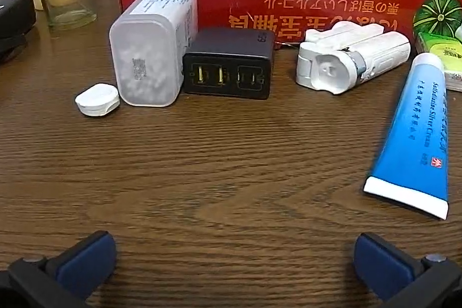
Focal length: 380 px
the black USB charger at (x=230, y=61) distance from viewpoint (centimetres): 24.2
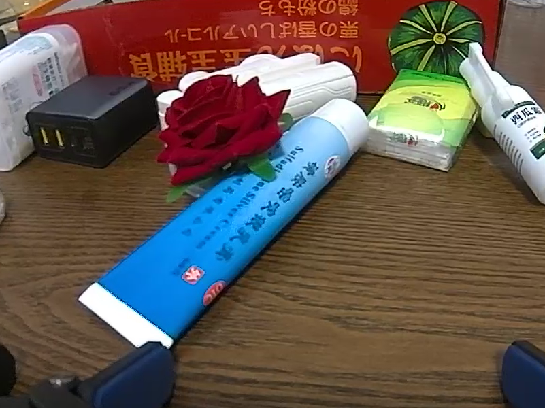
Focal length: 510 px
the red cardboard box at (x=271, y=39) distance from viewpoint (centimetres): 29.1
